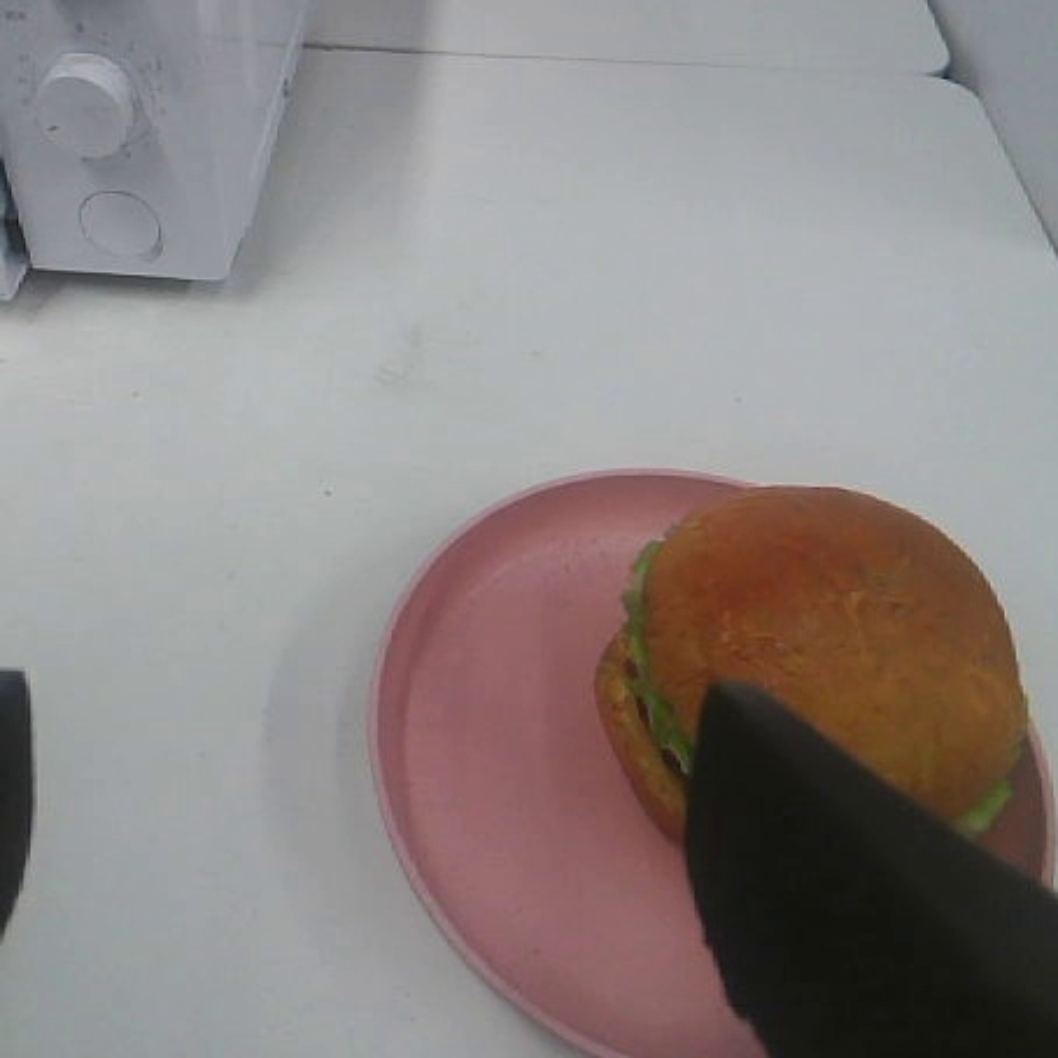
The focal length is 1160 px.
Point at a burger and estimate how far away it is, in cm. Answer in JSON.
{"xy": [821, 642], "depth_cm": 29.4}
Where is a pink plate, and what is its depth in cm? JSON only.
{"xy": [488, 781], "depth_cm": 36.7}
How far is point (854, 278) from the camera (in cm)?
54.8
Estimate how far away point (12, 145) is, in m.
0.49
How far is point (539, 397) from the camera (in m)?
0.50
